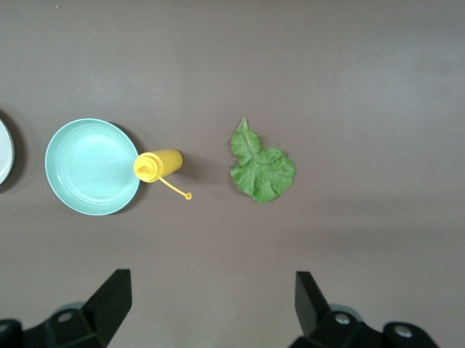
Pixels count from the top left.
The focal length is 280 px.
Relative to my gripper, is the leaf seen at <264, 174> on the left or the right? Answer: right
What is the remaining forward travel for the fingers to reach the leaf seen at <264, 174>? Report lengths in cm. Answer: 40.7 centimeters
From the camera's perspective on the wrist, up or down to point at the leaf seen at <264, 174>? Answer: up
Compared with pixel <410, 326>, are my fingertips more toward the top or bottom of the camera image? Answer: top
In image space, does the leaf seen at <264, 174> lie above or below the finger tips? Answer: above
